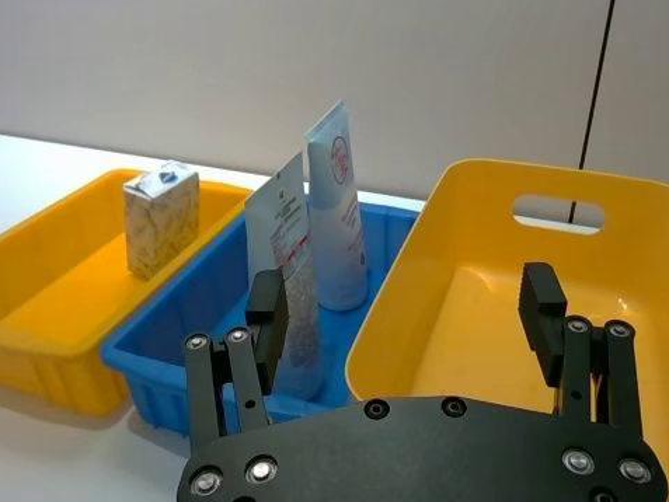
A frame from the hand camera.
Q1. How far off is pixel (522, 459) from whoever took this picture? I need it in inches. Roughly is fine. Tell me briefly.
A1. The distance between the lens and pixel (522, 459) is 4 in.

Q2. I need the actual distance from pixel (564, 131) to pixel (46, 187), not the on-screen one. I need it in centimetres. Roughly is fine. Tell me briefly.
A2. The estimated distance from pixel (46, 187) to pixel (564, 131) is 63 cm.

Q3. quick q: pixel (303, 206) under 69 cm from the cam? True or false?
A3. True

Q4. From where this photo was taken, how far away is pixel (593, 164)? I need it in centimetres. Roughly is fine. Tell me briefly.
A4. The estimated depth of pixel (593, 164) from the camera is 58 cm.

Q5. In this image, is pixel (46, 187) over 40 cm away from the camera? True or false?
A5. True

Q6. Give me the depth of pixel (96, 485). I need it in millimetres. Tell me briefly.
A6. Looking through the camera, pixel (96, 485) is about 380 mm away.

